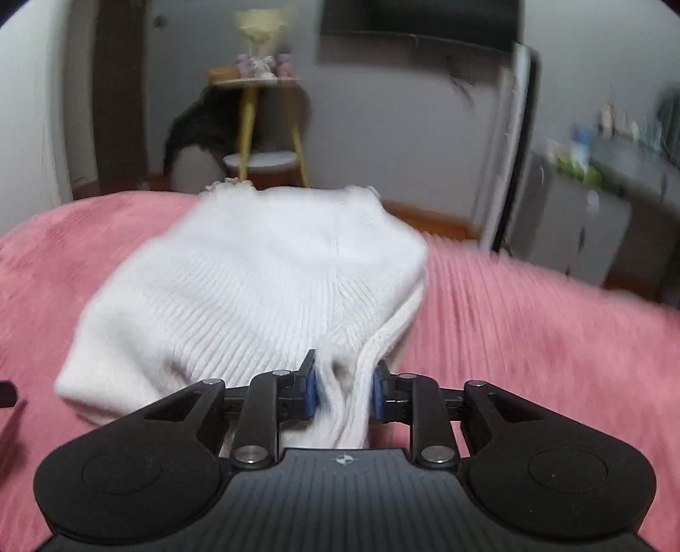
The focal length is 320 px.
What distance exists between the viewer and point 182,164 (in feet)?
4.641

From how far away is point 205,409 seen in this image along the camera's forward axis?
0.070 metres

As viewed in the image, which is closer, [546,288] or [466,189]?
[546,288]

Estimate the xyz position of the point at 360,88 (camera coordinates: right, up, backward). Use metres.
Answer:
(0.080, 1.000, -1.363)

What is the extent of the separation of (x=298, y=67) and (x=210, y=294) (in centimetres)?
170.4

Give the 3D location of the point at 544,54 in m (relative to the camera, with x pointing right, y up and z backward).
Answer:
(0.888, 1.039, -0.894)

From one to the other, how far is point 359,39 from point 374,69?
179 mm

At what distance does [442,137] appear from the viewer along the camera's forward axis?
4.504 feet

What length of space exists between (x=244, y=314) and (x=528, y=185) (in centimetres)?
139.8

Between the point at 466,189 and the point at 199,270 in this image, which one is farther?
the point at 466,189

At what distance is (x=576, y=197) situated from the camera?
2.904 ft

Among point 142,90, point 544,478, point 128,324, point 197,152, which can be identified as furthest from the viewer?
point 142,90

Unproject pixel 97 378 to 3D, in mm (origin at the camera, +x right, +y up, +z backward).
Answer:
(-110, -40, -105)

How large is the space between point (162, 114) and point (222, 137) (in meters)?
0.856

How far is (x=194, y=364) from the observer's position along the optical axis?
0.118 meters

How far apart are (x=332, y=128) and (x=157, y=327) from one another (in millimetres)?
1630

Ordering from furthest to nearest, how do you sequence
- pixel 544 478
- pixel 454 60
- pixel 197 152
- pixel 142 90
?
pixel 142 90 → pixel 197 152 → pixel 454 60 → pixel 544 478

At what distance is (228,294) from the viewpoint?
0.511ft

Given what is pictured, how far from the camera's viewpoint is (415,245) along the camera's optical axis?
0.733ft

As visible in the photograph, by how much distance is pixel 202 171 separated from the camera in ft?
4.776

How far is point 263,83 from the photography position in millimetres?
1165

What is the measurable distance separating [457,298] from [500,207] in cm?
114.1

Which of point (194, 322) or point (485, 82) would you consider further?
point (485, 82)
